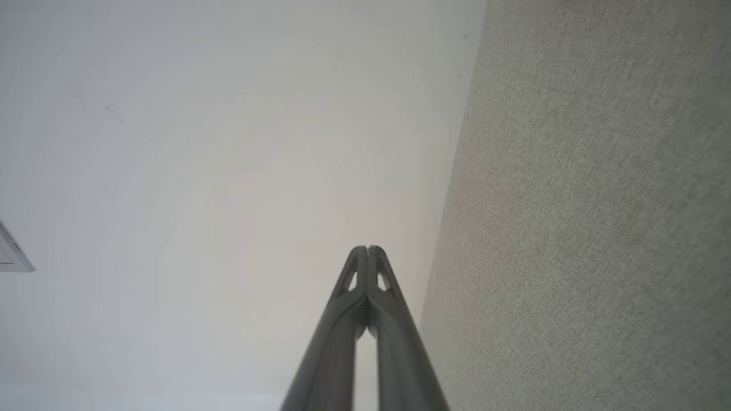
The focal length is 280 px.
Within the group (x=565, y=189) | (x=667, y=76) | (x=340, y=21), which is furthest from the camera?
(x=340, y=21)

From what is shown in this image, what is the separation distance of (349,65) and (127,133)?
17.22 inches

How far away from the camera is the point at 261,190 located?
1.992 feet

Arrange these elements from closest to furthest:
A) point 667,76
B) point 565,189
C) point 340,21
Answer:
point 667,76 → point 565,189 → point 340,21

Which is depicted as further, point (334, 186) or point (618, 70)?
point (334, 186)

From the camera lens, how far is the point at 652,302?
118 mm

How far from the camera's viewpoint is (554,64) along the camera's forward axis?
7.09 inches

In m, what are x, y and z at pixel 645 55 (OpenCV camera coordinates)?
(0.127, -0.067, 0.120)

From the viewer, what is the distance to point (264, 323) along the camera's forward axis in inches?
29.84

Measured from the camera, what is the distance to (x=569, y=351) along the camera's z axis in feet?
0.54

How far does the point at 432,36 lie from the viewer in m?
0.50

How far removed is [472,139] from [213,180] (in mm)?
512

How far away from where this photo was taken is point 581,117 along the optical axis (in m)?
0.16

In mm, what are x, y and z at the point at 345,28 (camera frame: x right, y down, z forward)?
(-31, -301, 476)

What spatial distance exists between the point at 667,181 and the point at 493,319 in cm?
17.8

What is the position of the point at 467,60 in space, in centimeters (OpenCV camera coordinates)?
(19.2, -26.5, 51.5)

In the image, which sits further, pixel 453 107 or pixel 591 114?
pixel 453 107

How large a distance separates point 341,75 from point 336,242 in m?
0.37

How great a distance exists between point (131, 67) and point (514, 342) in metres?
0.68

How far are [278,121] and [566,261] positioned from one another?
0.51m

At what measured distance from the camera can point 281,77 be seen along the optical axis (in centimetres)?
50.5

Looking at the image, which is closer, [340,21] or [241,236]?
[340,21]

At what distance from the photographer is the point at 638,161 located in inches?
4.90
